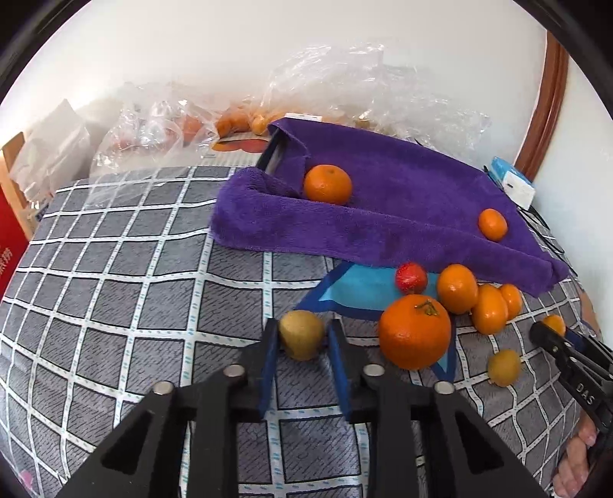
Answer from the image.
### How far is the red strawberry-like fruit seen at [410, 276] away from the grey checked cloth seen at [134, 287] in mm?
Straight-line distance, the red strawberry-like fruit seen at [410, 276] to the grey checked cloth seen at [134, 287]: 181 mm.

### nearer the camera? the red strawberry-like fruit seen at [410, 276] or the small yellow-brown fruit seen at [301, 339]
Comparing the red strawberry-like fruit seen at [410, 276] with the small yellow-brown fruit seen at [301, 339], the nearer to the camera is the small yellow-brown fruit.

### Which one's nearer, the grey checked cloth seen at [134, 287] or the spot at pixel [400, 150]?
Of the grey checked cloth seen at [134, 287] and the spot at pixel [400, 150], the shallower in depth is the grey checked cloth seen at [134, 287].

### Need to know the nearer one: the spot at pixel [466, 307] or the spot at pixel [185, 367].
In the depth comparison of the spot at pixel [466, 307] and the spot at pixel [185, 367], the closer one is the spot at pixel [185, 367].

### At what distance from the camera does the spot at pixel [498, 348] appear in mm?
Looking through the camera, the spot at pixel [498, 348] is about 126 mm away.

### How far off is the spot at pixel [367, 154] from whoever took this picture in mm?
The spot at pixel [367, 154] is at a depth of 281 mm.

